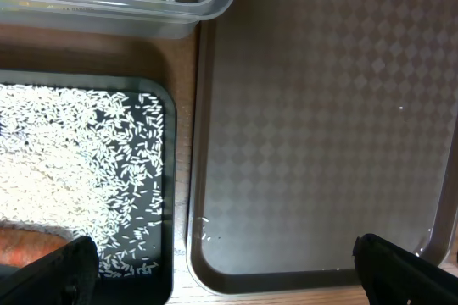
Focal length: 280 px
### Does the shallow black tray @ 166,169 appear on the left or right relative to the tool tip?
left

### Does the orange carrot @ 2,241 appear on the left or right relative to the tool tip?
left

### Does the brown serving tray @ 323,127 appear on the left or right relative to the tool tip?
right

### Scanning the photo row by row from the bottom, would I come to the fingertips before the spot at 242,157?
yes

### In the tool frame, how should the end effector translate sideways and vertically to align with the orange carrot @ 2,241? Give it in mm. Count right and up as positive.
-168, -80

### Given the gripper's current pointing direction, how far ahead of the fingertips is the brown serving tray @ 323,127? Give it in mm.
180

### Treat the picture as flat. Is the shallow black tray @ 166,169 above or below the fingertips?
above

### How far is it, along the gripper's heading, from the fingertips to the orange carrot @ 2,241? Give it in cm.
8.5

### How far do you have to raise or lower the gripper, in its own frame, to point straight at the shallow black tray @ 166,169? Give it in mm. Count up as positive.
-47

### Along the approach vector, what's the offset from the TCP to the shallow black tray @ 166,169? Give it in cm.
14.0

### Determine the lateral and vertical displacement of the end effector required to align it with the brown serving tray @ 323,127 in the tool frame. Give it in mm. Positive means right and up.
97, -23

